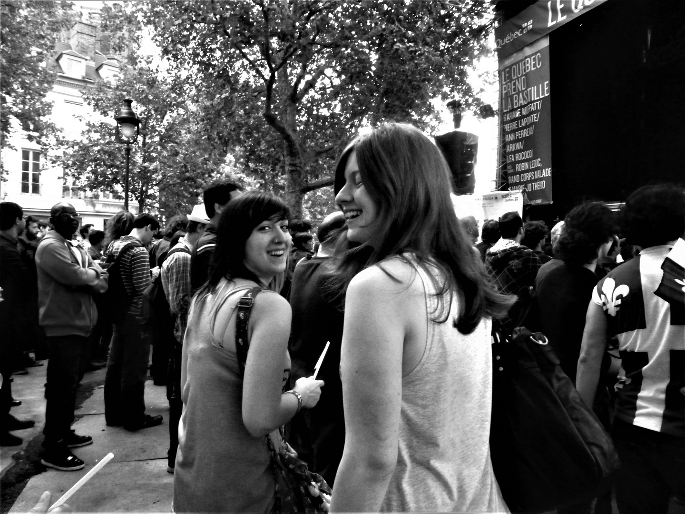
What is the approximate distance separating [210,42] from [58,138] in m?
11.7

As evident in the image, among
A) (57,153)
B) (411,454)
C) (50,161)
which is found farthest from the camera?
(57,153)

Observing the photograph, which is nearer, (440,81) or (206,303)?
(206,303)

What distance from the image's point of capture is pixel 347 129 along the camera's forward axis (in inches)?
498

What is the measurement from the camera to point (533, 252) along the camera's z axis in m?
4.14

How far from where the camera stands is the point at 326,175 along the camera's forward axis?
669 inches

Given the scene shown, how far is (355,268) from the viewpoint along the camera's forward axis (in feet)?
4.97

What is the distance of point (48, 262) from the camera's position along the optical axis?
415 cm

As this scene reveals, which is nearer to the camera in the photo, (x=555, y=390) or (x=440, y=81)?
(x=555, y=390)

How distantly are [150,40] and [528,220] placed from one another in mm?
9524

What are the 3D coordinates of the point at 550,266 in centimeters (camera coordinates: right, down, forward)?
(143, 6, 346)

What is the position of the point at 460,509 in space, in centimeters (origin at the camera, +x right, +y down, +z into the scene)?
(28, 59, 118)

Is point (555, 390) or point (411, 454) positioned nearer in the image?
point (411, 454)

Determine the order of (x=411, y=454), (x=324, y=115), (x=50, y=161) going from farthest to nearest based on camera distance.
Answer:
1. (x=50, y=161)
2. (x=324, y=115)
3. (x=411, y=454)

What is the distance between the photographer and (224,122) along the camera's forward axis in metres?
12.5

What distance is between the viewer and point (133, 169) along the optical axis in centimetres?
1870

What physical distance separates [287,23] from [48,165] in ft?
57.9

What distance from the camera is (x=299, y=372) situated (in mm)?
2816

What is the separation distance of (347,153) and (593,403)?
2286 millimetres

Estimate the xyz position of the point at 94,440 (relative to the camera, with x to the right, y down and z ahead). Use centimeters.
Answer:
(-231, 171, 468)

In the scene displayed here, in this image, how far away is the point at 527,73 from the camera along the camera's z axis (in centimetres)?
653

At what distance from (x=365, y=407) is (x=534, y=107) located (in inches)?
249

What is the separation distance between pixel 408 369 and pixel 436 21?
9717mm
